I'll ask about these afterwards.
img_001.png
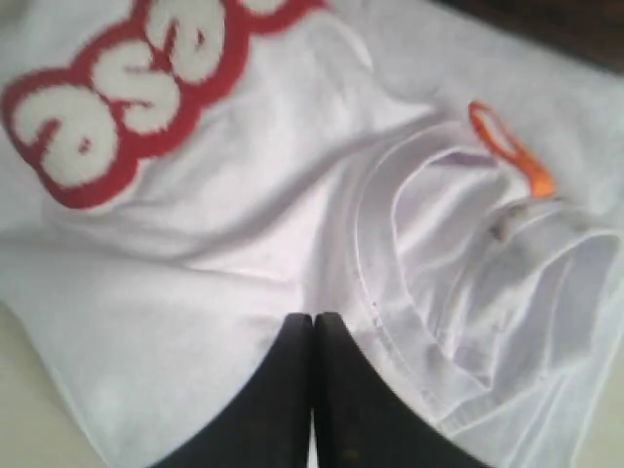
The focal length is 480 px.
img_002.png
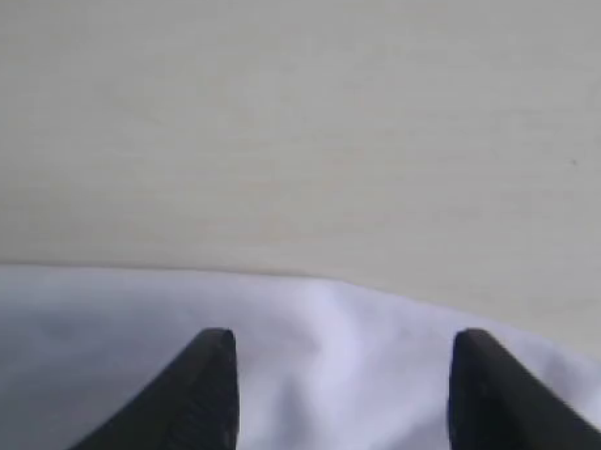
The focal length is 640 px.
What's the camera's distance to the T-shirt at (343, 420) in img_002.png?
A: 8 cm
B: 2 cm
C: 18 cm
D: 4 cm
C
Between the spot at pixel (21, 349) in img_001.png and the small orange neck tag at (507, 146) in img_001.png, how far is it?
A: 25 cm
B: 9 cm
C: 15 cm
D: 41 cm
A
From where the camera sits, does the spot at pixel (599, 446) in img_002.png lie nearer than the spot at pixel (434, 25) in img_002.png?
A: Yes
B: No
A
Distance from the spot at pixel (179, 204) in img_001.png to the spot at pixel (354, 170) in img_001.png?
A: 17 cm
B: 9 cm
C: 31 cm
B
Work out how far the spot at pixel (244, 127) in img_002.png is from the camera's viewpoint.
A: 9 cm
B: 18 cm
B
